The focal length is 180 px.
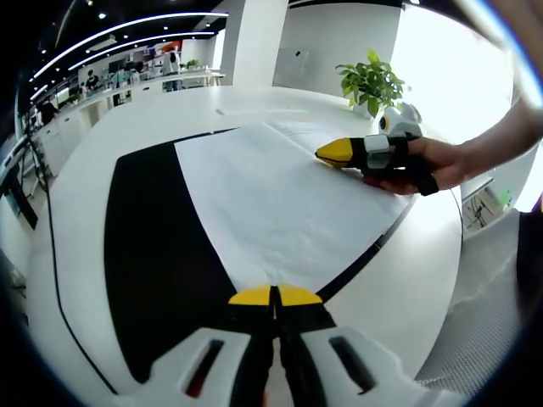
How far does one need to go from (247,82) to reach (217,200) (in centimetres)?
290.3

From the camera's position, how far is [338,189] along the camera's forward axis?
215mm

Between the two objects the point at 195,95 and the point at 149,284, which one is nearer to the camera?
the point at 149,284

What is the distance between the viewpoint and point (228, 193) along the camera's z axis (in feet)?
0.616

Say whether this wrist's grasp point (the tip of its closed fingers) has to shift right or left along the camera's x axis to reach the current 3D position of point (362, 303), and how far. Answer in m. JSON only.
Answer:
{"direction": "right", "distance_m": 0.071}

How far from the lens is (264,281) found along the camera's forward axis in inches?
4.88

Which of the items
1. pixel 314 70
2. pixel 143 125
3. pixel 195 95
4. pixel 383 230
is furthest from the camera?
pixel 314 70

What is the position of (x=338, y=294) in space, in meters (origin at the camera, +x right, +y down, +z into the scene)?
(0.053, 0.074, 0.124)

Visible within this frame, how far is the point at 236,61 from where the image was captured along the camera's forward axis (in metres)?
1.969

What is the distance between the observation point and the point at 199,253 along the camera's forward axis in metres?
0.134

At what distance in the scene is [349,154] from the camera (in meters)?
0.210

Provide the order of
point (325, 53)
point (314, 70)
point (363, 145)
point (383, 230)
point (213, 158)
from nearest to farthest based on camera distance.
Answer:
1. point (383, 230)
2. point (363, 145)
3. point (213, 158)
4. point (325, 53)
5. point (314, 70)

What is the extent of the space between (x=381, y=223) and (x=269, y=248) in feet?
0.443

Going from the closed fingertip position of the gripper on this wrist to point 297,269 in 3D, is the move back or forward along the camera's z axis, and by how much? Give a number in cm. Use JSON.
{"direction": "forward", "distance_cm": 2.0}

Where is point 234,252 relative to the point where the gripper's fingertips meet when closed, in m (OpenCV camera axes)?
(-0.035, -0.019, 0.023)

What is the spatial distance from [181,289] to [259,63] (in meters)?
3.068

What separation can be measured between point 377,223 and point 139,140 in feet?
1.384

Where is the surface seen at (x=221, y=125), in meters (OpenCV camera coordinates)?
(-0.107, -0.160, 0.334)

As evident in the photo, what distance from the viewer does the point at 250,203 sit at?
181mm

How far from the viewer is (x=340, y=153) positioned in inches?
8.44

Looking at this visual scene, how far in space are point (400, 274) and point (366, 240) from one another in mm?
55

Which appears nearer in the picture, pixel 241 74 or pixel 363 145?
pixel 363 145

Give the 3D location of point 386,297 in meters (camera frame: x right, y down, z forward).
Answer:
(0.103, 0.085, 0.122)

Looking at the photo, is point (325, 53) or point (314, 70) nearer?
point (325, 53)

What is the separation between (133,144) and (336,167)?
36.5 cm

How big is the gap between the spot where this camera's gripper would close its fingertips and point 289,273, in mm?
19

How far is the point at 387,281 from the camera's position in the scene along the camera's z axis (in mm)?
134
